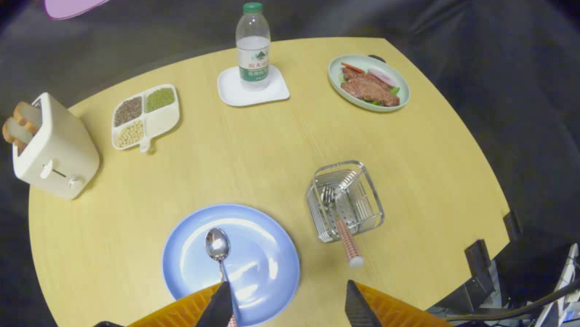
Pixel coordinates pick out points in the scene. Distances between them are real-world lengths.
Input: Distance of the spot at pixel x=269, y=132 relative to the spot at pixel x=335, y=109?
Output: 154 mm
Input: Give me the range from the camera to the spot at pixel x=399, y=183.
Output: 413 mm
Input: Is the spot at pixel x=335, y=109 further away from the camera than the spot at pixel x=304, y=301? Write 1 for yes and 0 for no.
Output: 1
